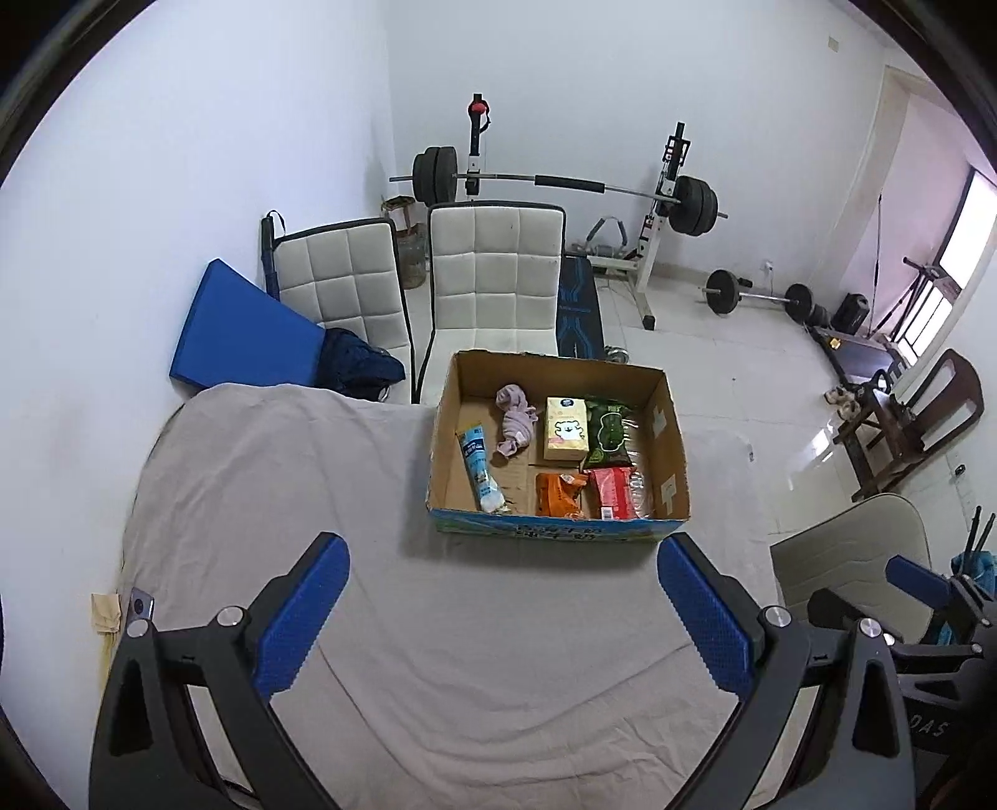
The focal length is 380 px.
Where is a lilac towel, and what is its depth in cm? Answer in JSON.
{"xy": [521, 414], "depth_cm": 57.1}
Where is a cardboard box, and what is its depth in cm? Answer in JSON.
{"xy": [475, 375], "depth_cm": 59.5}
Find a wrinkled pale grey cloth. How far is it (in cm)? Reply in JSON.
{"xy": [468, 673], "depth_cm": 39.9}
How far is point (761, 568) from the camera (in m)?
0.476
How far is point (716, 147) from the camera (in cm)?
144.7
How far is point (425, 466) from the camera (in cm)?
57.0
